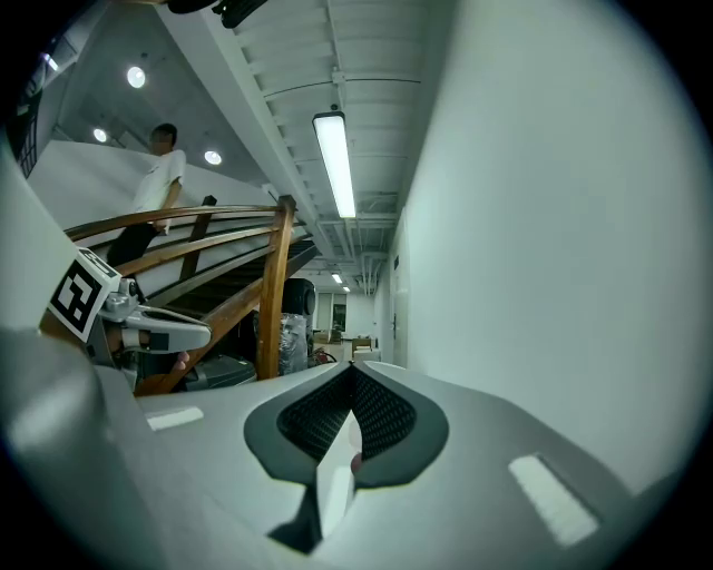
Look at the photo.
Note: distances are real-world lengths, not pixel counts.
What's the spatial distance between the point at column 400, row 170 and the point at column 390, row 241? 1.16 meters.
Depth to the point at column 345, row 153, please. 1.01 meters.
I'd like to know the distance between the point at column 213, row 180 and the point at column 260, row 318. 2.29 meters.
Which is farther out, the point at column 390, row 241 or the point at column 445, row 220? The point at column 390, row 241.
What's the depth of the point at column 400, row 170 in this frame? 1.48 meters.
Please tell me the depth of the point at column 213, row 180 as seen from the camera. 1.84 meters.
Which is at less depth: the point at column 260, row 318 or the point at column 225, row 248? The point at column 260, row 318.
So how far is the point at column 445, row 220 from the point at column 345, row 153? 0.84 meters.
